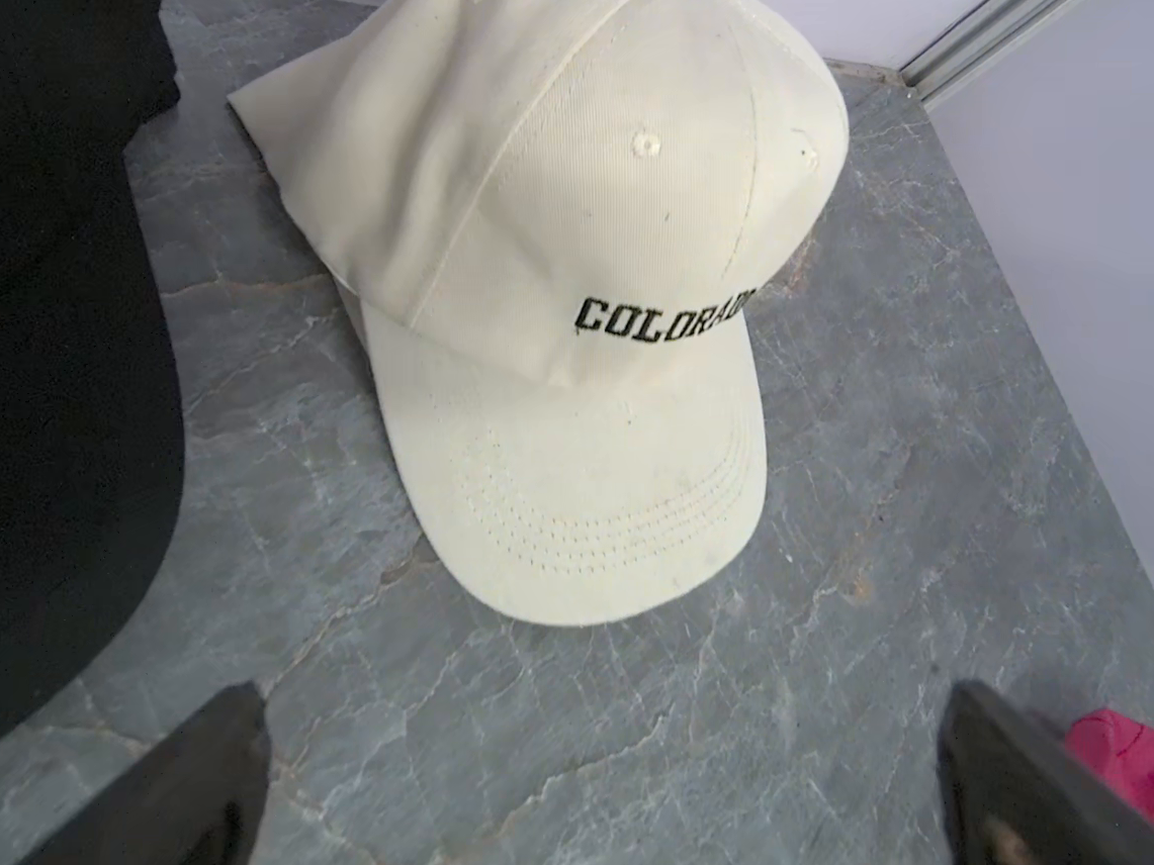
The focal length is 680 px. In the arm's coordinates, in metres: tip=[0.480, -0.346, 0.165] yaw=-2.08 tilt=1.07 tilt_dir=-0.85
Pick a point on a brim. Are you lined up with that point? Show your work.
Brim: at (583, 494)
Going straight down, the gripper lands at: (337, 732)
Offset right in the picture ~ 0.071 m
Offset up in the picture ~ 0.072 m
Picture right, in the arm's axes = (cos(yaw), sin(yaw)) = (cos(-2.08), sin(-2.08)) = (-0.487, -0.873)
Picture up, in the arm's axes = (-sin(yaw), cos(yaw)) = (0.873, -0.487)
Move = offset right * picture right + offset up * picture up = 0.071 * (-0.487, -0.873) + 0.072 * (0.873, -0.487) = (0.028, -0.097) m
New position = tip + move = (0.480, -0.346) + (0.028, -0.097) = (0.508, -0.443) m
Distance to move = sqrt(0.028**2 + (-0.097)**2) = 0.101 m
Lined up (within 0.02 m)? 0.101 >= 0.02, so no
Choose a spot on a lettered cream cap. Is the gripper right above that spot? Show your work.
Lettered cream cap: at (555, 158)
Going straight down, the gripper lands at: (337, 732)
Offset right in the picture ~ 0.013 m
Offset up in the picture ~ 0.133 m
Picture right, in the arm's axes = (cos(yaw), sin(yaw)) = (cos(-2.08), sin(-2.08)) = (-0.487, -0.873)
Picture up, in the arm's axes = (-sin(yaw), cos(yaw)) = (0.873, -0.487)
Move = offset right * picture right + offset up * picture up = 0.013 * (-0.487, -0.873) + 0.133 * (0.873, -0.487) = (0.110, -0.076) m
New position = tip + move = (0.480, -0.346) + (0.110, -0.076) = (0.590, -0.422) m
Distance to move = sqrt(0.110**2 + (-0.076)**2) = 0.134 m
Lined up (within 0.02 m)? 0.134 >= 0.02, so no
